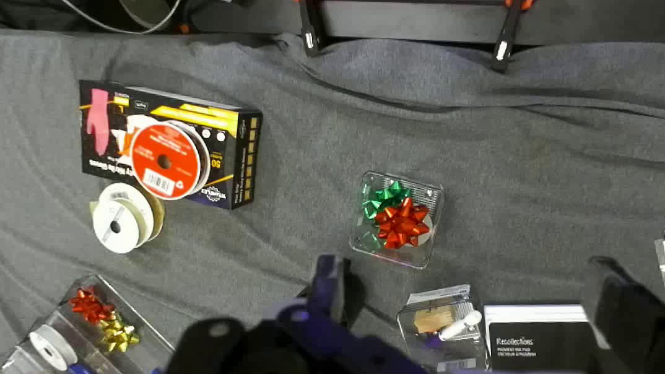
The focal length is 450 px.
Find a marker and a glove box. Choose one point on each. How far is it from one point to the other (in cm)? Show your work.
Marker: at (444, 335), depth ≈ 59.8 cm
Glove box: at (245, 161), depth ≈ 62.2 cm
Difference across the image ≈ 35.5 cm
Depth difference = 62.2 - 59.8 = 2.4 cm
Straight-line distance = sqrt(difference across the image^2 + depth difference^2) = sqrt(35.5^2 + 2.4^2) = 35.6 cm
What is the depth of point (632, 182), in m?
0.545
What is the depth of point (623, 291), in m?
0.137
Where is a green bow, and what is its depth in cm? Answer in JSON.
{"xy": [384, 197], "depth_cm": 59.6}
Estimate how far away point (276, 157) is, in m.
0.645
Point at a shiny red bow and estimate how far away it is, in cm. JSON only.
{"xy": [402, 223], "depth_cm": 56.3}
